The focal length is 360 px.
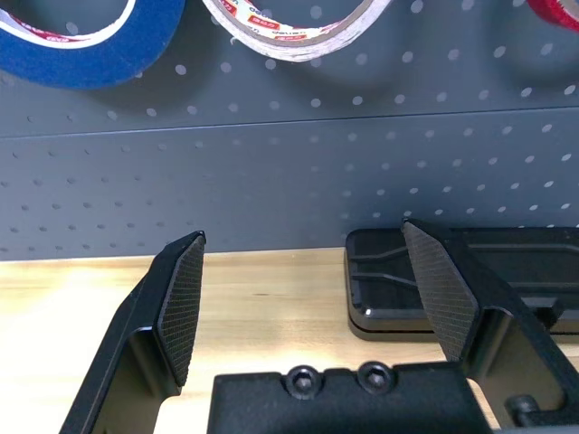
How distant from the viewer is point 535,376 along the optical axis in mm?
70

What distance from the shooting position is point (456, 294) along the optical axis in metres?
0.092

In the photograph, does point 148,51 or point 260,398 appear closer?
point 260,398

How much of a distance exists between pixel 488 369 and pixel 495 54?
0.816 ft

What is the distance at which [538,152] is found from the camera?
315 mm

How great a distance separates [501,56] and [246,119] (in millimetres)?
195

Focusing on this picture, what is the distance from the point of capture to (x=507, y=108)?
28.4cm

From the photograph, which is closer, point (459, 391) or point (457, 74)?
point (459, 391)

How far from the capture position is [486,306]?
0.265 ft

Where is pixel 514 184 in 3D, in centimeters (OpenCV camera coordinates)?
(22.2, -3.1, 34.3)

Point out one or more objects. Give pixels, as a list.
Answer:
- blue tape [81,53]
- flat black block [384,280]

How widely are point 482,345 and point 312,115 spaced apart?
236 millimetres

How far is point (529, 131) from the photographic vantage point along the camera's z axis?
299 millimetres

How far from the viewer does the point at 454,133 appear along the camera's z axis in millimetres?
301

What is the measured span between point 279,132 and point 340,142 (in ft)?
0.177

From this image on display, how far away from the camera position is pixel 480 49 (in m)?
0.250

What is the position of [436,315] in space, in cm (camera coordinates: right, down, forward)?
(4.5, 2.9, 10.4)

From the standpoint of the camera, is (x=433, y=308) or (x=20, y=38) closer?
(x=433, y=308)
